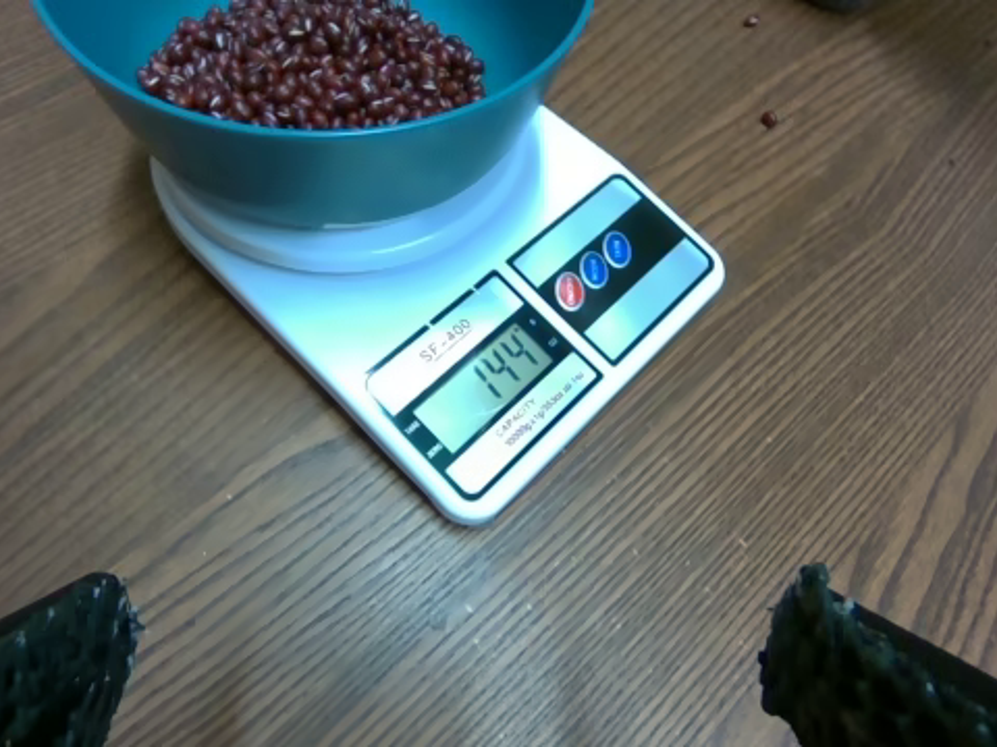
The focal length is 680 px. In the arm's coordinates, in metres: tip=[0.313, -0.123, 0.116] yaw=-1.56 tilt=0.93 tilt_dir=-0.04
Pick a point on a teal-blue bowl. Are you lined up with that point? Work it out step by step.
Teal-blue bowl: pixel (316, 104)
Where the gripper would land if lowered straight down: (431, 671)
Offset right in the picture ≈ -0.046 m
Offset up in the picture ≈ 0.173 m
Picture right, in the arm's axes = (cos(yaw), sin(yaw)) = (cos(-1.56), sin(-1.56)) = (0.011, -1.000)
Picture up, in the arm's axes = (-sin(yaw), cos(yaw)) = (1.000, 0.011)
Move = offset right * picture right + offset up * picture up = -0.046 * (0.011, -1.000) + 0.173 * (1.000, 0.011) = (0.172, 0.048) m
New position = tip + move = (0.313, -0.123) + (0.172, 0.048) = (0.485, -0.075) m
Distance to move = sqrt(0.172^2 + 0.048^2) = 0.179 m
Lined up (within 0.02 m)? 0.179 >= 0.02, so no
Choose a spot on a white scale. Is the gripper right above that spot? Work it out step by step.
White scale: pixel (482, 341)
Where the gripper would land if lowered straight down: (431, 671)
Offset right in the picture ≈ 0.014 m
Offset up in the picture ≈ 0.106 m
Picture right, in the arm's axes = (cos(yaw), sin(yaw)) = (cos(-1.56), sin(-1.56)) = (0.011, -1.000)
Picture up, in the arm's axes = (-sin(yaw), cos(yaw)) = (1.000, 0.011)
Move = offset right * picture right + offset up * picture up = 0.014 * (0.011, -1.000) + 0.106 * (1.000, 0.011) = (0.106, -0.013) m
New position = tip + move = (0.313, -0.123) + (0.106, -0.013) = (0.419, -0.136) m
Distance to move = sqrt(0.106^2 + (-0.013)^2) = 0.107 m
Lined up (within 0.02 m)? 0.107 >= 0.02, so no
